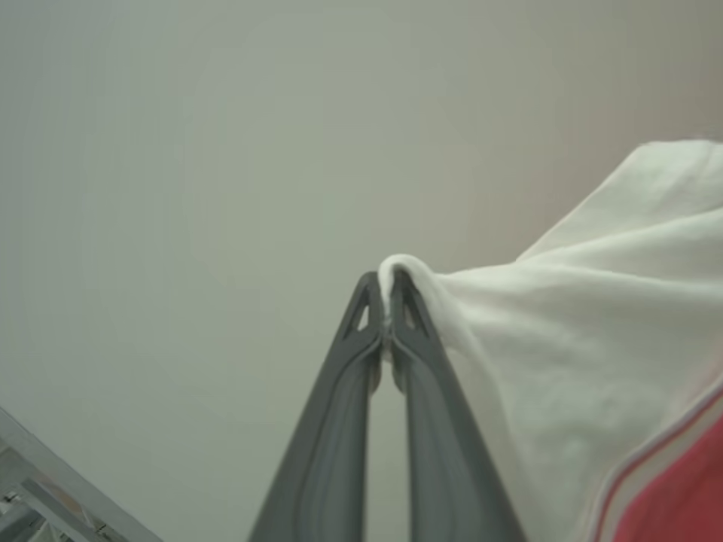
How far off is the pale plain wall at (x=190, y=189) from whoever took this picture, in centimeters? Roughly 26.5 cm from the viewpoint.
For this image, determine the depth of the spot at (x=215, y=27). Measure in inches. About 9.5 in.
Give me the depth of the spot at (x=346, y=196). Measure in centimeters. That's 24.7 cm.
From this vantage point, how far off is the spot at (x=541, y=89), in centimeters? About 22.0 cm from the camera.
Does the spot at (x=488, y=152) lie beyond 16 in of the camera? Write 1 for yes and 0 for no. 0
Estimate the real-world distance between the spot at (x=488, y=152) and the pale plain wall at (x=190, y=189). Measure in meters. It comes to 0.209 m.
